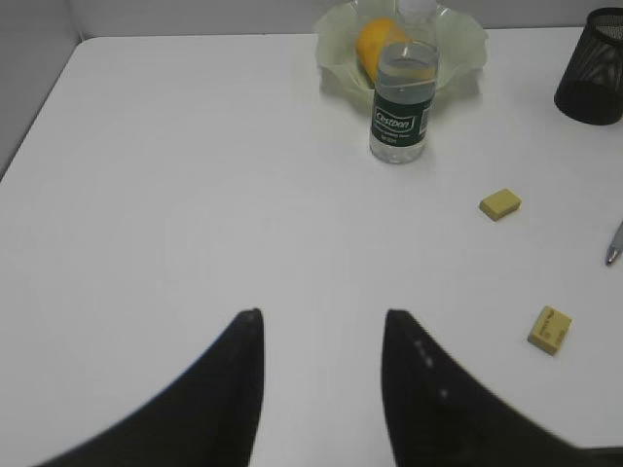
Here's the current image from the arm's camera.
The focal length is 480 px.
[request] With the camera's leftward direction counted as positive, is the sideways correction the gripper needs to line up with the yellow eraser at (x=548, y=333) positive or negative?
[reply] Negative.
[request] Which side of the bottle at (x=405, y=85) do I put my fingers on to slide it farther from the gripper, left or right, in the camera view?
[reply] Left.
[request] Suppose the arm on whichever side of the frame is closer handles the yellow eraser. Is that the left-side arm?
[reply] No.
